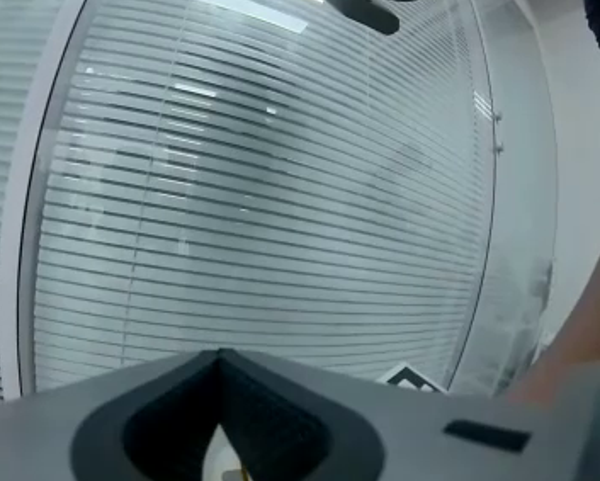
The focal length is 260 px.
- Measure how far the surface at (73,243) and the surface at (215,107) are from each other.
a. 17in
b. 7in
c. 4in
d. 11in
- d
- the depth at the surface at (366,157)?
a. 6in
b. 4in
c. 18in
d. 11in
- c
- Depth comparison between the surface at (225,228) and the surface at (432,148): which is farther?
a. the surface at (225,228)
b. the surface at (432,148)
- b
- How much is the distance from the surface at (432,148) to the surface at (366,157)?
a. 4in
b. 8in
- b
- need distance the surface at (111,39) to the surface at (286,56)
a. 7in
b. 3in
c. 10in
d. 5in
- c
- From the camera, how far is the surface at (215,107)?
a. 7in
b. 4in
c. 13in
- c
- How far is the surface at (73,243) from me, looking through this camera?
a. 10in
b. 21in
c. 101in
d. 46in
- a
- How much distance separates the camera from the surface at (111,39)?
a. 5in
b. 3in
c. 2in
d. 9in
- d
